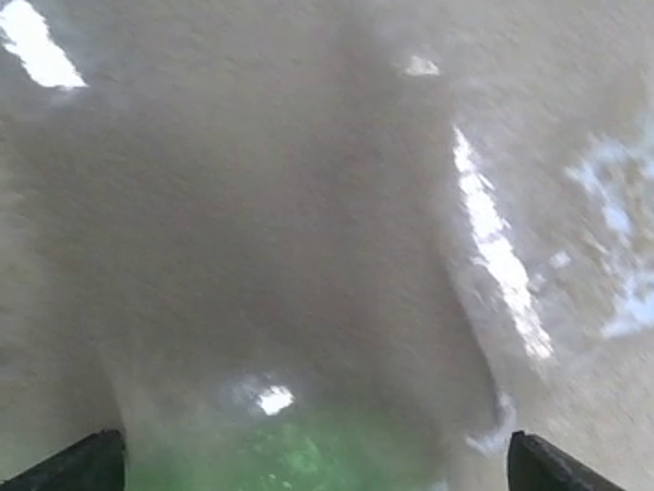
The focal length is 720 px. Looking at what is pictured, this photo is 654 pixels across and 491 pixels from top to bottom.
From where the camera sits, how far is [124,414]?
14.7 centimetres

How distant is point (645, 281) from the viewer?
0.147m

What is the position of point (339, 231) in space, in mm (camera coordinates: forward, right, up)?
(138, 2, 2)

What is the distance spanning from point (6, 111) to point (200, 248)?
0.040 metres

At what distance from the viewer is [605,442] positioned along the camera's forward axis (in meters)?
0.160

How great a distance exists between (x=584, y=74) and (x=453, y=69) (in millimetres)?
24

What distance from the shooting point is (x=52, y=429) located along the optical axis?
5.75 inches

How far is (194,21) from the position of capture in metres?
0.124

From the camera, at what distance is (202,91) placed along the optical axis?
0.420 feet

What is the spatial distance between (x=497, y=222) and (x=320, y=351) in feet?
0.143

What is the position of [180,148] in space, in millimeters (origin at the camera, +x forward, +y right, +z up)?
(131, -26, 17)

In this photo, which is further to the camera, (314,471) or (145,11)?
(314,471)

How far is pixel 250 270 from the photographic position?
0.139 meters

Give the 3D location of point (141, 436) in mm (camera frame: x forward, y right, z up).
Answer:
(149, -39, -40)

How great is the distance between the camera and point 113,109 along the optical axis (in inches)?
5.03

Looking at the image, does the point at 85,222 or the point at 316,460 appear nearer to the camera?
the point at 85,222

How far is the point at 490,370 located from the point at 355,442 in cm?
3.3

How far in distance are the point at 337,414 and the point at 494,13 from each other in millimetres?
84

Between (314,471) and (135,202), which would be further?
(314,471)

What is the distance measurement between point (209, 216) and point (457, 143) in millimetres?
48

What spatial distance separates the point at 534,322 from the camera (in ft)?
0.486
